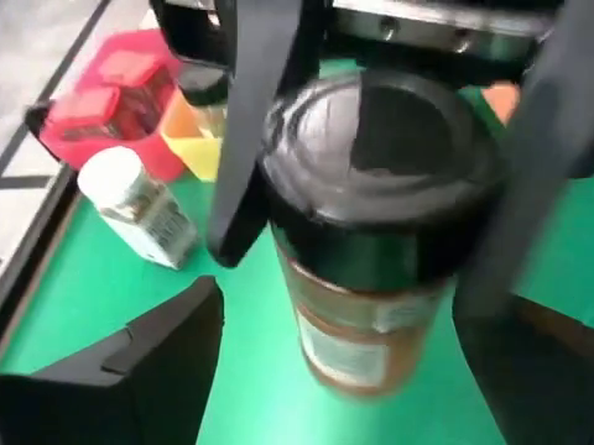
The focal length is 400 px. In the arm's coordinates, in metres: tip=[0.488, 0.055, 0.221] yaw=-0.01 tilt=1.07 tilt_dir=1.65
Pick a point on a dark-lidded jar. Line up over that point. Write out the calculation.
Dark-lidded jar: pixel (378, 223)
Where the gripper would land: (337, 296)
Offset right in the image ≈ 0.010 m
Offset up in the image ≈ -0.014 m (as if seen from straight overhead; perspective puts the point's pixel above the landing spot)
Image right, in the arm's axes = (cos(yaw), sin(yaw)) = (cos(-0.01), sin(-0.01)) = (1.000, -0.010)
Image up, in the arm's axes = (-sin(yaw), cos(yaw)) = (0.010, 1.000)
Move = offset right · image right + offset up · image up = 0.010 · (1.000, -0.010) + (-0.014) · (0.010, 1.000) = (0.010, -0.014) m
Goal = tip + move = (0.488, 0.055) + (0.010, -0.014) = (0.498, 0.041) m
Length of the move = √(0.010² + (-0.014)²) = 0.017 m
Already lined up (within 0.02 m)? 0.017 < 0.02, so yes
